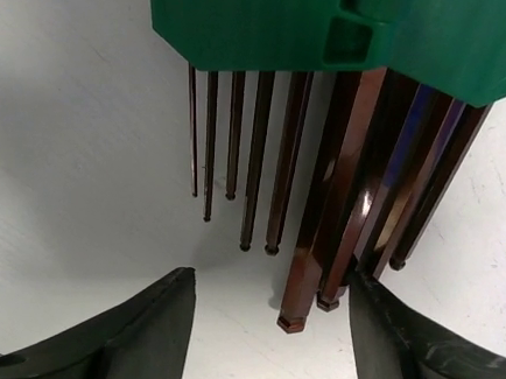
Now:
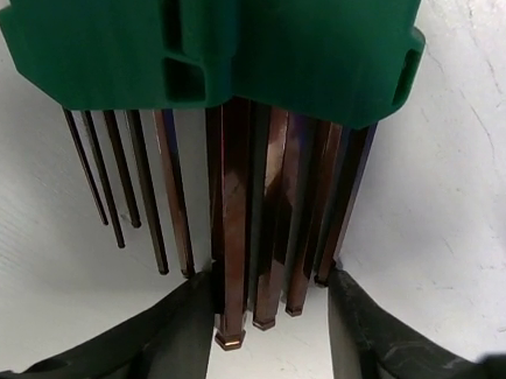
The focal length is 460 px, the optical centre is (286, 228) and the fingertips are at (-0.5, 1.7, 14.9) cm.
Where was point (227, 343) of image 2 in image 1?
[291, 325]
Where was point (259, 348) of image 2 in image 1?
[322, 328]
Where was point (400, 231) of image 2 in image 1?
[489, 205]
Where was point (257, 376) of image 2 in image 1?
[313, 357]
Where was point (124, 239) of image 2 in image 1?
[211, 212]
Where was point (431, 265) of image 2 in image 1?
out of view
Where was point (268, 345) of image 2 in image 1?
[331, 326]
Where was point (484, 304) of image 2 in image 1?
out of view
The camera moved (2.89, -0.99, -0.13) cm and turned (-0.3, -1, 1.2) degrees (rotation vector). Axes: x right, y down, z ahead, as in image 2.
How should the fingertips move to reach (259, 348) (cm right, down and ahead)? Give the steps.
Same point in image 1: (322, 328)
Lens distortion: small
With the camera's turn undone = (322, 328) rotated by (0.3, 1, -1.2) degrees = (332, 325)
Parallax in x = 332 - 259 = 73 px
Pixels from centre = 332 - 286 = 46 px
Depth = (focal length * move right - pixels from centre * move ahead) / parallax = (460 * 2.89 - 46 * (-0.13)) / 73 = (1329.4 - (-5.98)) / 73 = 1335.38 / 73 = 18.3 cm
Right of the camera = (x - centre x) * depth / focal length = (259 - 286) * 18.3 / 460 = -1.1 cm
Down from the camera = (y - centre y) * depth / focal length = (348 - 228) * 18.3 / 460 = 4.8 cm
Offset = (right, down, depth) - fingertips = (-1.1, 4.8, 18.3) - (-0.5, 1.7, 14.9) = (-0.6, 3.1, 3.4) cm
Would the fingertips close on that exact spot? no
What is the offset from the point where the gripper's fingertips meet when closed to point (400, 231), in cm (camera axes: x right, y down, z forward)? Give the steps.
Same point in image 1: (489, 205)
Lens distortion: small
With the camera's turn undone = (489, 205) rotated by (0.3, 1, -1.2) degrees = (498, 198)
Parallax in x = 498 - 400 = 98 px
Pixels from centre = 498 - 286 = 212 px
Depth = (focal length * move right - pixels from centre * move ahead) / parallax = (460 * 2.89 - 212 * (-0.13)) / 98 = (1329.4 - (-27.56)) / 98 = 1356.96 / 98 = 13.8 cm
Right of the camera = (x - centre x) * depth / focal length = (400 - 286) * 13.8 / 460 = 3.4 cm
Down from the camera = (y - centre y) * depth / focal length = (231 - 228) * 13.8 / 460 = 0.1 cm
Offset = (right, down, depth) - fingertips = (3.4, 0.1, 13.8) - (-0.5, 1.7, 14.9) = (3.9, -1.6, -1.1) cm
Would the fingertips close on that exact spot? maybe
